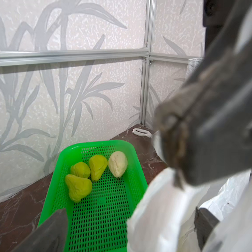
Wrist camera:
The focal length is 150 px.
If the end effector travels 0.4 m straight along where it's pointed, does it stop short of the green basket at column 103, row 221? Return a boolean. False
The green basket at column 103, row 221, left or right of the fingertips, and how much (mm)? 79 mm left
